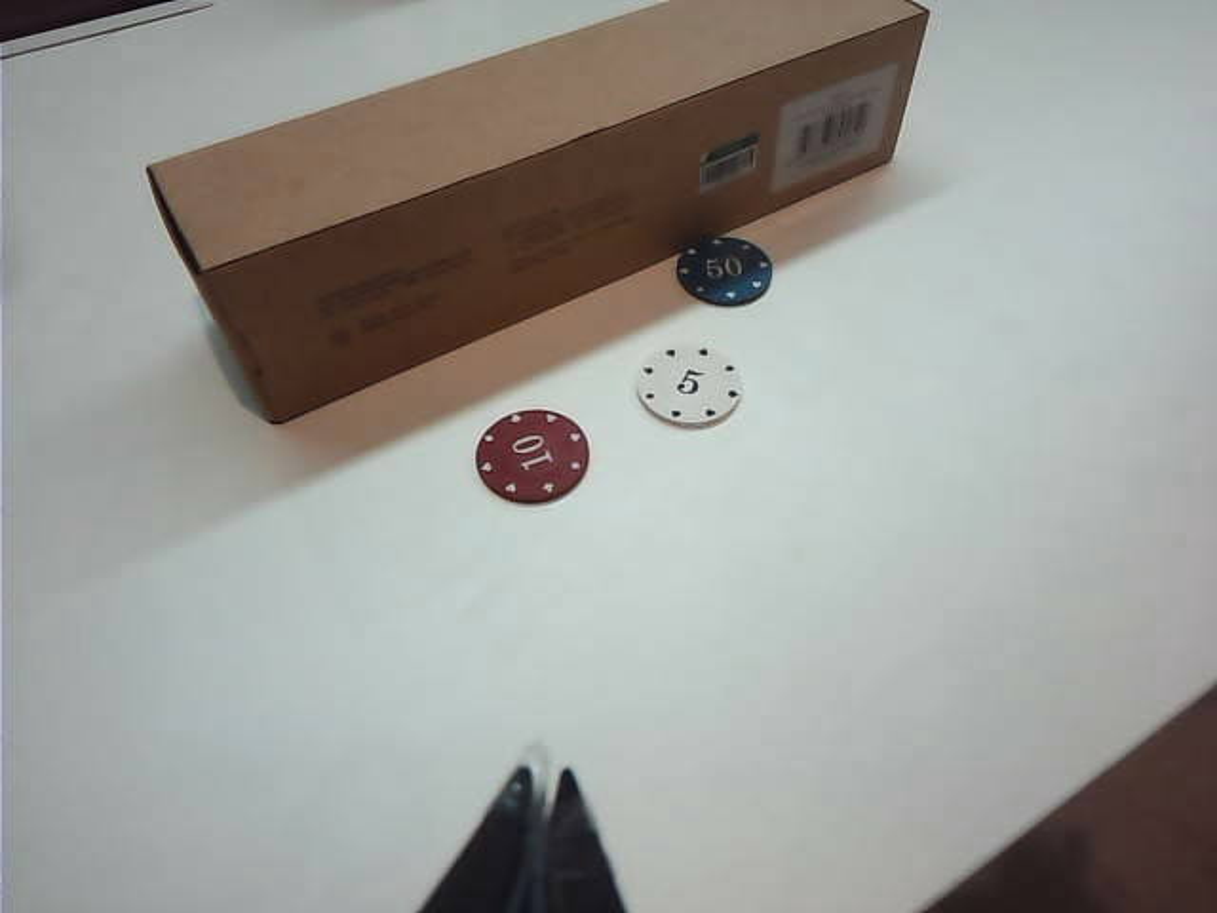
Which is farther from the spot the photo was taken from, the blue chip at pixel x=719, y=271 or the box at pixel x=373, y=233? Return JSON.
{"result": "blue chip"}
